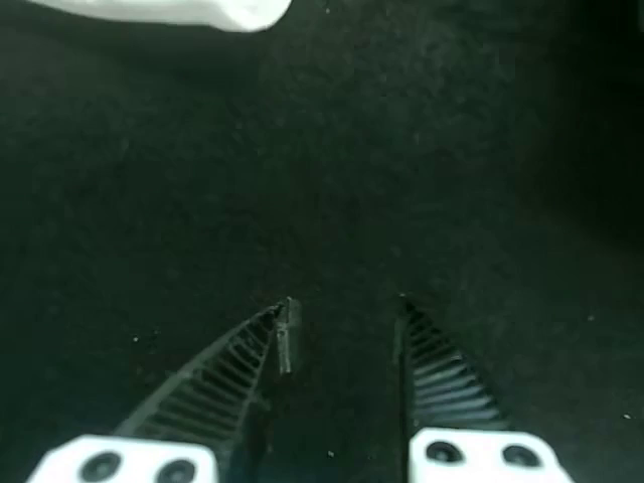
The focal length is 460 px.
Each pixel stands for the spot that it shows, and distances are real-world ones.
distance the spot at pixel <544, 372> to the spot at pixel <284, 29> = 14.9 cm.
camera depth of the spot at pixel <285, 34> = 14.9 cm.
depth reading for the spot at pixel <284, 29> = 14.9 cm.
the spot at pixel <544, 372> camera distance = 16.4 cm.
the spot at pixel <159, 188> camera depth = 15.4 cm.
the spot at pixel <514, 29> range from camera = 15.1 cm.
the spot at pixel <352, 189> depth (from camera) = 15.5 cm.
